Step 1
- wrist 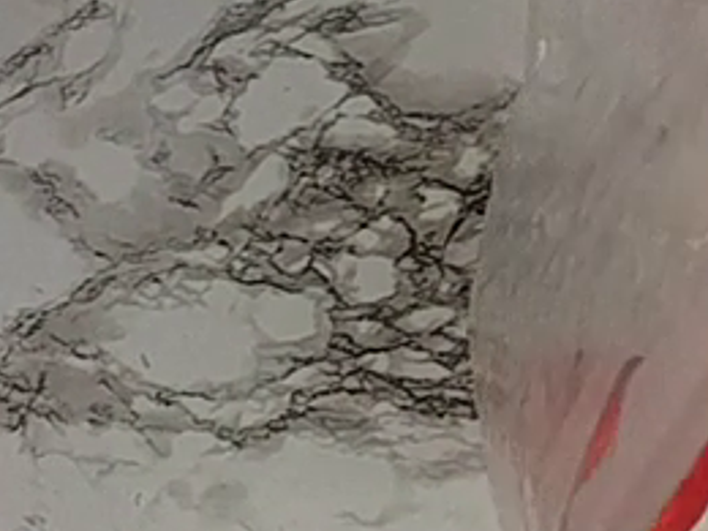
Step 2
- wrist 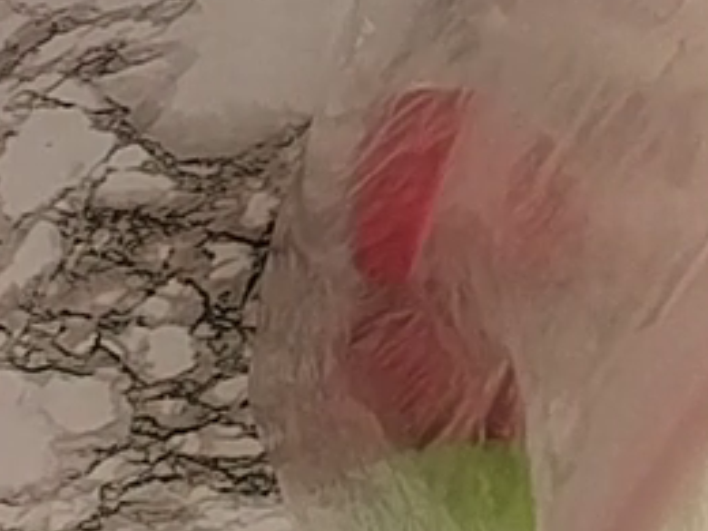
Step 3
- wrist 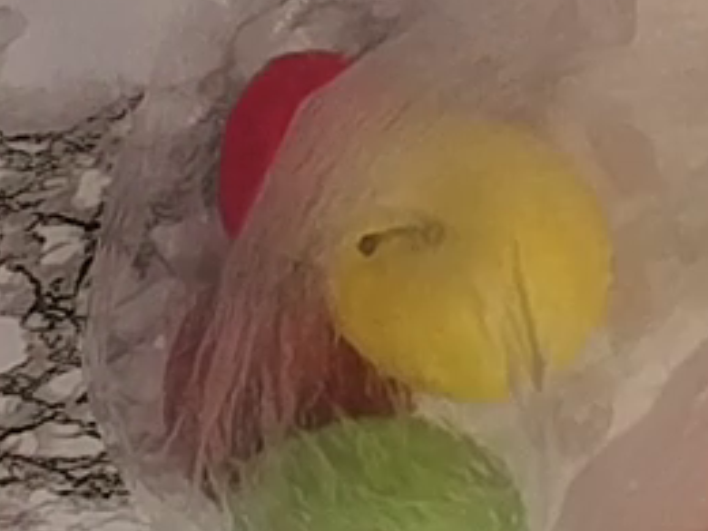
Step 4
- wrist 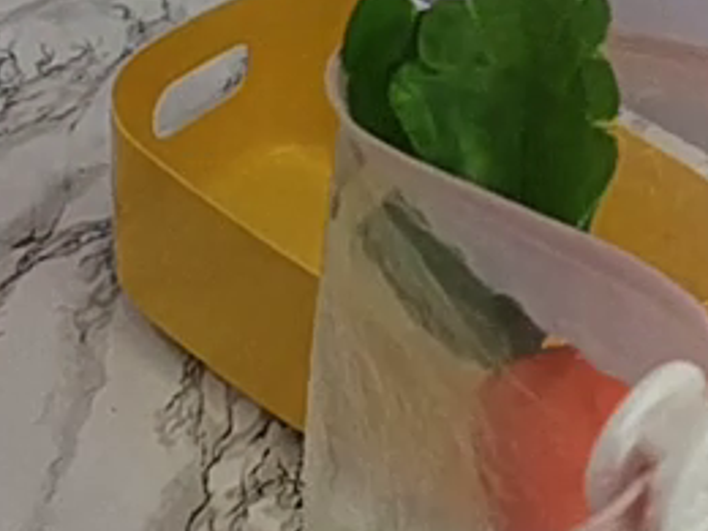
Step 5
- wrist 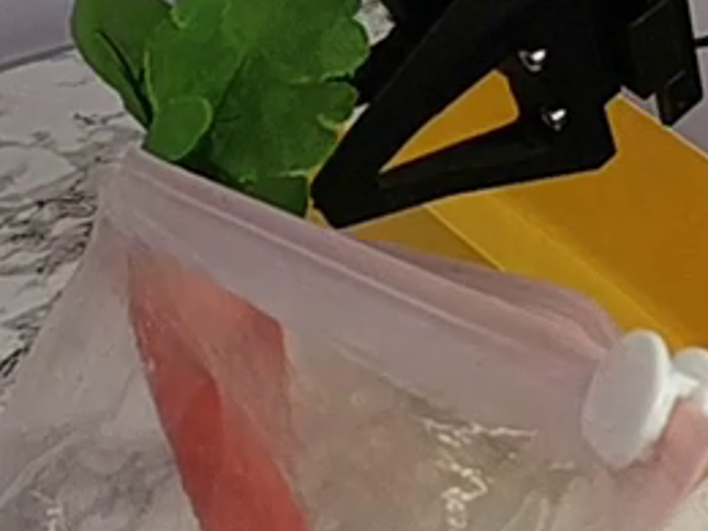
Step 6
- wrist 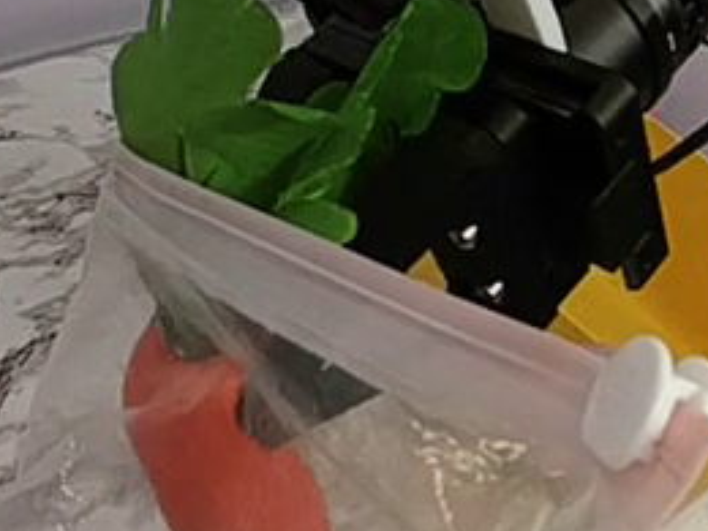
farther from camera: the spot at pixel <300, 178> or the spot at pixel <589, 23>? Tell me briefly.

Probably the spot at pixel <589, 23>.

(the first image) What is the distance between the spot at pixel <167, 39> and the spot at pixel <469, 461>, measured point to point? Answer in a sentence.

My estimate is 259 mm.

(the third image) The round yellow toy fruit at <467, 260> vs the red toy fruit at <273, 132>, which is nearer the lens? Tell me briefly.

Should be the round yellow toy fruit.

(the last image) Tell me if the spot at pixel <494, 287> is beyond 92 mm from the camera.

yep

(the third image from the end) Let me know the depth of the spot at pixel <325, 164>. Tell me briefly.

563 mm.

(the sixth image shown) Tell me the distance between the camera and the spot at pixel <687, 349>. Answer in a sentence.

I'd estimate 589 mm.

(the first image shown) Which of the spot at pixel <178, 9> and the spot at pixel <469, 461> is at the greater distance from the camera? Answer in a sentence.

The spot at pixel <178, 9> is deeper.

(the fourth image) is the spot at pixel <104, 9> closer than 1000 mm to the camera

yep

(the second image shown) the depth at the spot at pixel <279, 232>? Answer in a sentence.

That's 366 mm.

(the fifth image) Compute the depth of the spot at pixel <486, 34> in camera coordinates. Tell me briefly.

Close to 204 mm.

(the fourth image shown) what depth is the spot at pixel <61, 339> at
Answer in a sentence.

I'd estimate 435 mm.

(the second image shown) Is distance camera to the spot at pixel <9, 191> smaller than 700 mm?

yep

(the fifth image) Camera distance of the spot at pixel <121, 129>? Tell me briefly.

610 mm.

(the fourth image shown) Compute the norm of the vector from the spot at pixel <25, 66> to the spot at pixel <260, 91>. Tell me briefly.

About 169 mm.

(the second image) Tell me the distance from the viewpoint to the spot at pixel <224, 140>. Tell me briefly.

Looks like 377 mm.

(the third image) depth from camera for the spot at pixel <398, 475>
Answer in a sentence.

Its depth is about 204 mm.

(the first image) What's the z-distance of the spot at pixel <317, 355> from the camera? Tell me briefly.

Depth: 418 mm.

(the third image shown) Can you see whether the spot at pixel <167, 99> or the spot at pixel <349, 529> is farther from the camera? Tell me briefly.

The spot at pixel <167, 99>, by depth.

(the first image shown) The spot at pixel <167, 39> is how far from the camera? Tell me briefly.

Close to 465 mm.

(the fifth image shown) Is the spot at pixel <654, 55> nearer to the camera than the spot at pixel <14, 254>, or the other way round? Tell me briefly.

The spot at pixel <654, 55>, by the look of it.

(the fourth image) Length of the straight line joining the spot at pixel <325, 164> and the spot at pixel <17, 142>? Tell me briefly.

Around 188 mm, point to point.

